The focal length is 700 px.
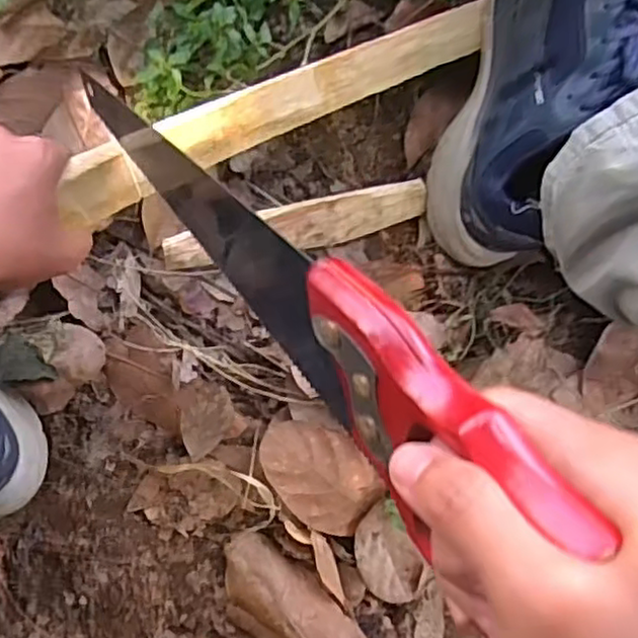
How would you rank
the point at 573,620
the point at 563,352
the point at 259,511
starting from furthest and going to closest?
the point at 563,352 → the point at 259,511 → the point at 573,620

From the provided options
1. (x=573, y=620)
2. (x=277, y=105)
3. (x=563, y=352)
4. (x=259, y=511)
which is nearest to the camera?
(x=573, y=620)

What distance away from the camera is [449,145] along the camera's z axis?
0.58 metres

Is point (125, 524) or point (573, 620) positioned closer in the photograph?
point (573, 620)

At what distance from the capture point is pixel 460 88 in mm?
605

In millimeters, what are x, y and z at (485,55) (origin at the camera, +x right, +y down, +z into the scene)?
(117, -187, 552)

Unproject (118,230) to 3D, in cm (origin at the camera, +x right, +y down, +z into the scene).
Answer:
(-15.8, -6.8, 54.5)

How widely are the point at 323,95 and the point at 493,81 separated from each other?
12.9cm

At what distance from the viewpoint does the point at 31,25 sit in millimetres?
542

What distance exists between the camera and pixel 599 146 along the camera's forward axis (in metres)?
0.47

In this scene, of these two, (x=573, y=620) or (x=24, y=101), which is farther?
(x=24, y=101)

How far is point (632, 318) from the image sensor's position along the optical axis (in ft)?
1.60

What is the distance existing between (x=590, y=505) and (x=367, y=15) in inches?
19.17

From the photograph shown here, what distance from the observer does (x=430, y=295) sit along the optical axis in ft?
1.97

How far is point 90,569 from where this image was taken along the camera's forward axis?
0.53m

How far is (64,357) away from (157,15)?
25.8 cm

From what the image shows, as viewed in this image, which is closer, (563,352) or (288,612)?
(288,612)

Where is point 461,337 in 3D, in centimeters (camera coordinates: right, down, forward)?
(11.4, 1.8, 58.9)

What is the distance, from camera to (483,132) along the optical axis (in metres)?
0.55

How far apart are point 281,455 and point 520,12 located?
1.154 feet

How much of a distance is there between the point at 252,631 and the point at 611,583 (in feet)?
1.39

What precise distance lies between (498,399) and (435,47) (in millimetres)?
384

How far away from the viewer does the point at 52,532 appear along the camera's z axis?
527mm
